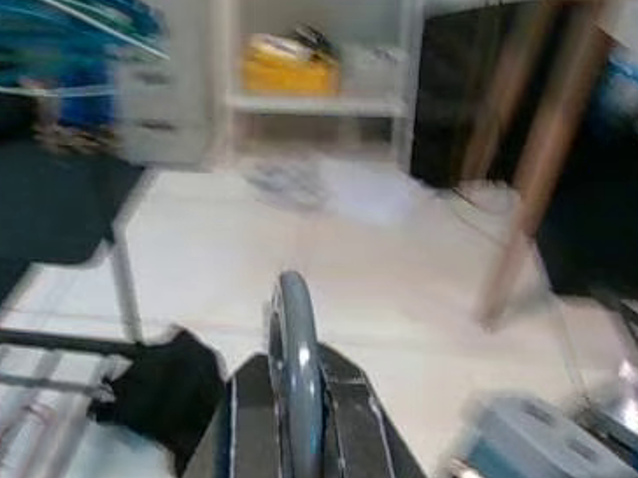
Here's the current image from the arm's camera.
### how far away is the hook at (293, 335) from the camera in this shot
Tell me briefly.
That's 9.3 cm.

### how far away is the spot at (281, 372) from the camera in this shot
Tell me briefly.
That's 9.1 cm.

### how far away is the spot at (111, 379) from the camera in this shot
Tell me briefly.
That's 119.4 cm.

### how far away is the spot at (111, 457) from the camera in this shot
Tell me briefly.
That's 117.2 cm.

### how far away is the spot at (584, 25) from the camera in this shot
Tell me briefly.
That's 119.9 cm.

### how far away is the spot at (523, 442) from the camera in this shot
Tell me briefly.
That's 32.1 cm.

